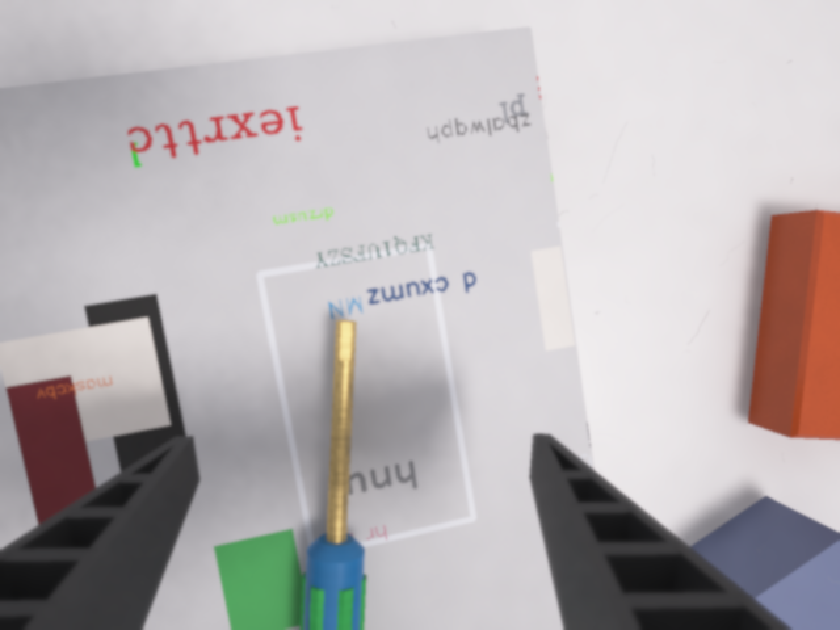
Q1. Horizontal alignment with the block at column 799, row 328 requires moving which way, left or right?
A1. Right.

Q2. How far forward of the tool tip is the block at column 799, row 328, along the tool axis?
A2. 6 cm.

Q3. How far ahead of the fingertips, along the gripper's axis, is the book?
A3. 4 cm.

Q4. Tell the distance of the fingers tips to the screwdriver.
A4. 4 cm.

Q5. Is the book to your left, gripper-wise? True or false?
A5. True.

Q6. The cube at column 781, row 562, left of the hand or right of it?
A6. Right.

